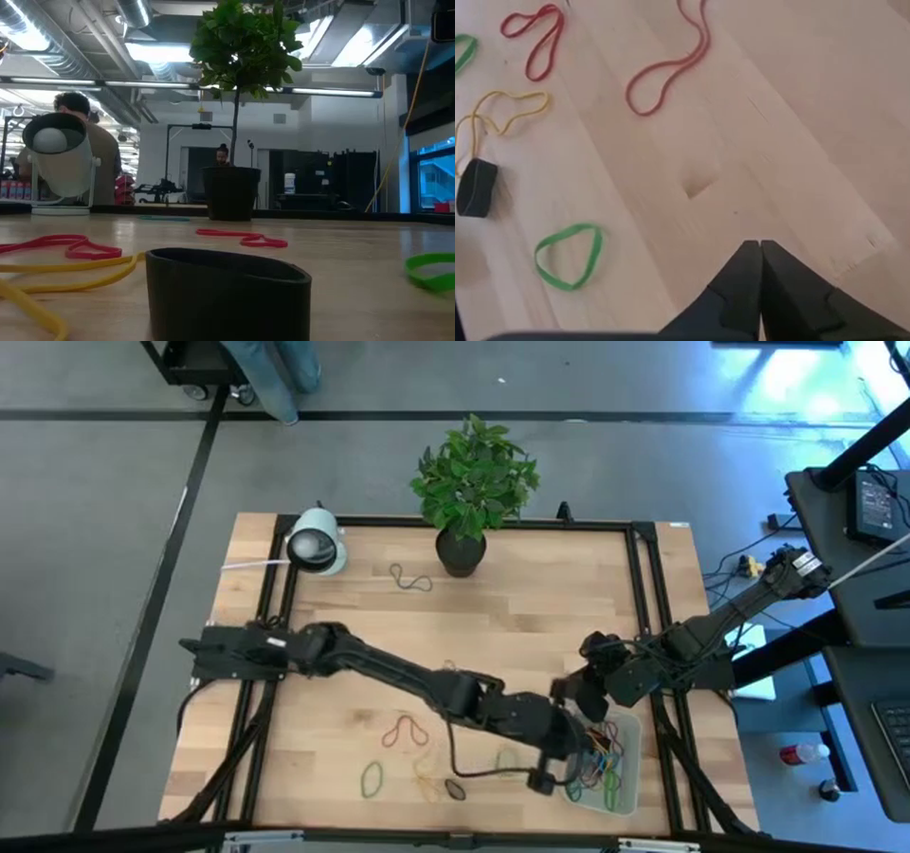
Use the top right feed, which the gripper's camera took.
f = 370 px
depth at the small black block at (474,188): 32.4 centimetres
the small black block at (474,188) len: 5.0 centimetres
